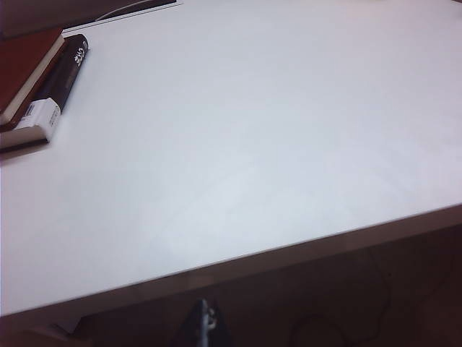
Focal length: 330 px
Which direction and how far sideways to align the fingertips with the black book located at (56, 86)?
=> 21.7 centimeters left.
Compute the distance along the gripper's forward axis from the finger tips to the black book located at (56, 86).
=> 33.3 centimeters.
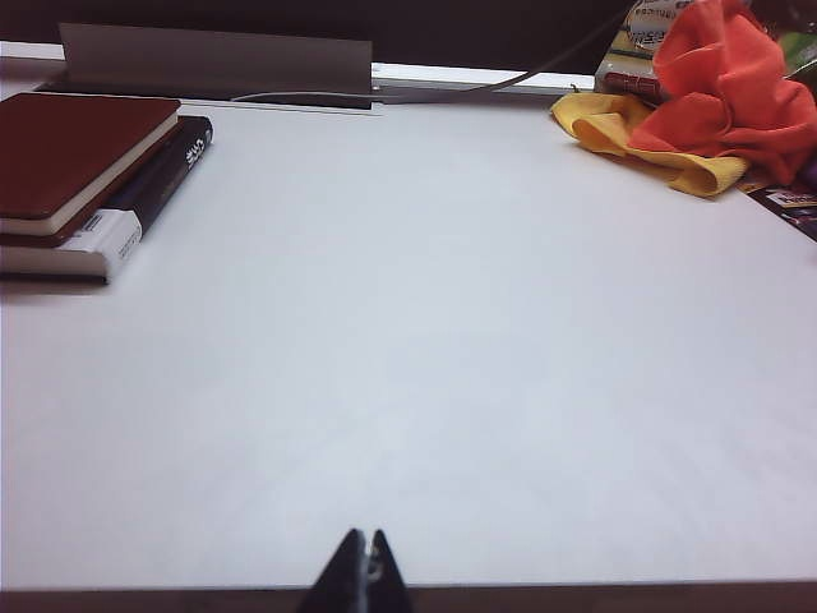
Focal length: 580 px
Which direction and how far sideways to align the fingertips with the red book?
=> 24.2 centimeters left.
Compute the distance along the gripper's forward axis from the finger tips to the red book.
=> 34.0 centimeters.
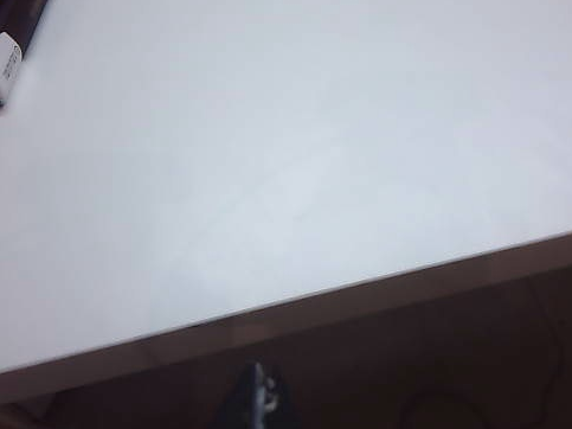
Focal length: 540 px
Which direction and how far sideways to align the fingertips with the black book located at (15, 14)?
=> 21.6 centimeters left.
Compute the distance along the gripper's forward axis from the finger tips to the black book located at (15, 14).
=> 33.2 centimeters.
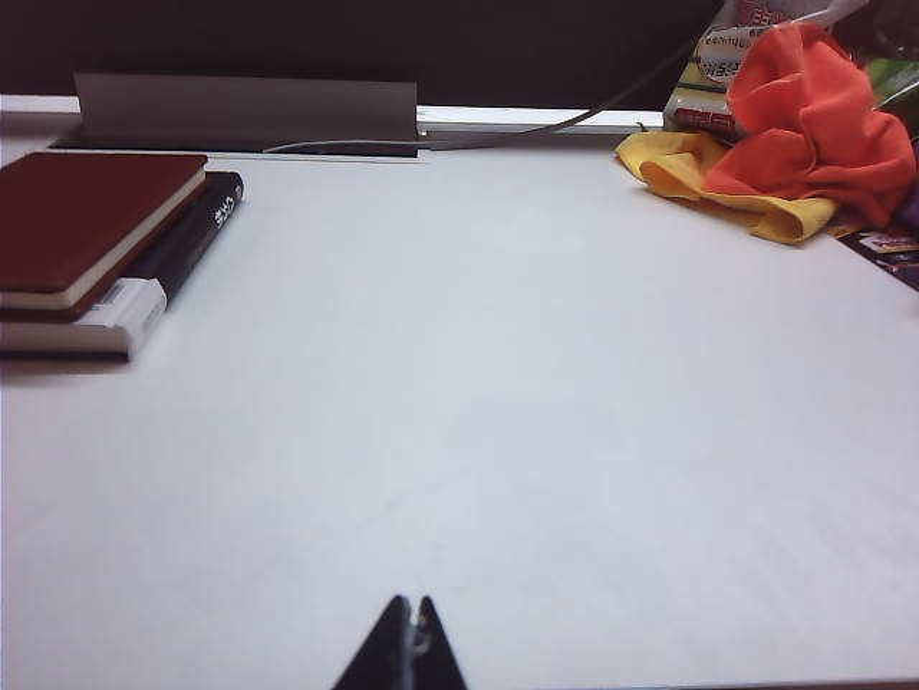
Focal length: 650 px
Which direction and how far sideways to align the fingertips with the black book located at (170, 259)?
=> 19.0 centimeters left.
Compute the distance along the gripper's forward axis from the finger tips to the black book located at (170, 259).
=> 32.3 centimeters.
